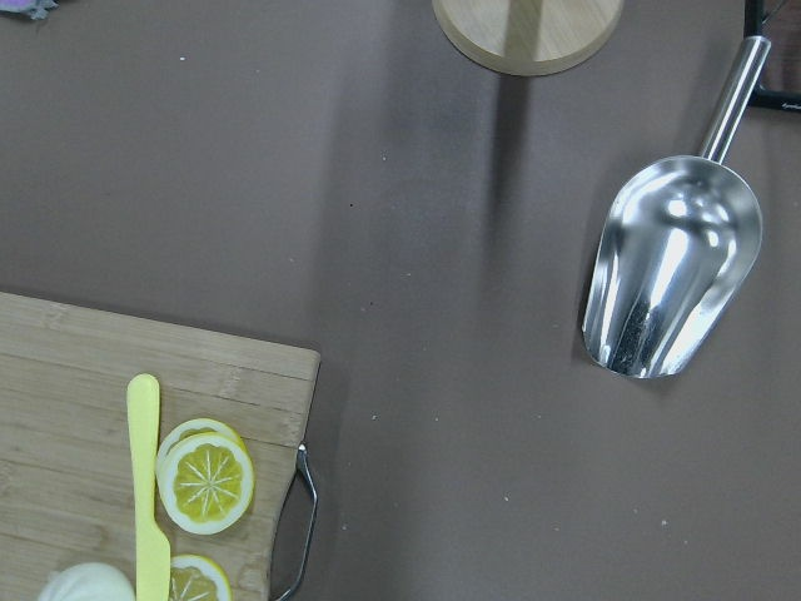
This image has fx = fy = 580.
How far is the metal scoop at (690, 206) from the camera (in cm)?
36.5
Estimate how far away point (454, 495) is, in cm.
38.5
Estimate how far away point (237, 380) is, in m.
0.388
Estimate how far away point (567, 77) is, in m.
0.445
